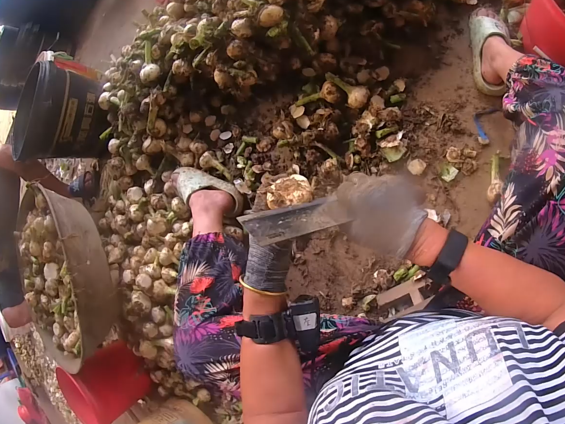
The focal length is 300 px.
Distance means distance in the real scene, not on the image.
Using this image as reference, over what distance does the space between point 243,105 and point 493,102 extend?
63.5 cm

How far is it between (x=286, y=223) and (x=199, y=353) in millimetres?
308

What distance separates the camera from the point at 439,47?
1.843 ft

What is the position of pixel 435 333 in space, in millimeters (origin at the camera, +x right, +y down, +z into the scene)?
(149, 122, 251)

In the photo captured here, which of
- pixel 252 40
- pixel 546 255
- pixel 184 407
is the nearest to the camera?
pixel 546 255

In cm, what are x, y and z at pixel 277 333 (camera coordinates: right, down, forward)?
(-1.1, 14.7, 34.4)

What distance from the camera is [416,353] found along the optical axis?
250mm

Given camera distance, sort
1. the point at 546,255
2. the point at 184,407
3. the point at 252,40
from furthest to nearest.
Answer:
the point at 184,407
the point at 252,40
the point at 546,255

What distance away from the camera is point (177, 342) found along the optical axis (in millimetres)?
483

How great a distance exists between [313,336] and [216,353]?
0.657 feet

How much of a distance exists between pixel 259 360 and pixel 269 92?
0.640 m

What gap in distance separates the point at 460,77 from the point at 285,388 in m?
0.710

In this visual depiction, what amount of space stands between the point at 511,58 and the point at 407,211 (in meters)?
0.409

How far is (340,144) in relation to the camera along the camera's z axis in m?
0.662

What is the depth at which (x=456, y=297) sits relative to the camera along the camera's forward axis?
1.139 feet

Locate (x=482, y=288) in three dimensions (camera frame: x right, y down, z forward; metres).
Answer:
(0.209, 0.081, 0.257)

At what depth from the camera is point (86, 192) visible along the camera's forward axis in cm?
105.2

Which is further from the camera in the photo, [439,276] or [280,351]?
[280,351]

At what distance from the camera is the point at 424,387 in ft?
0.687

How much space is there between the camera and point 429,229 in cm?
30.1

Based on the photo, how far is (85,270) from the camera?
2.144 feet

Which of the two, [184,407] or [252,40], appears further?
[184,407]

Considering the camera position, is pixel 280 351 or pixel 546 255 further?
pixel 280 351
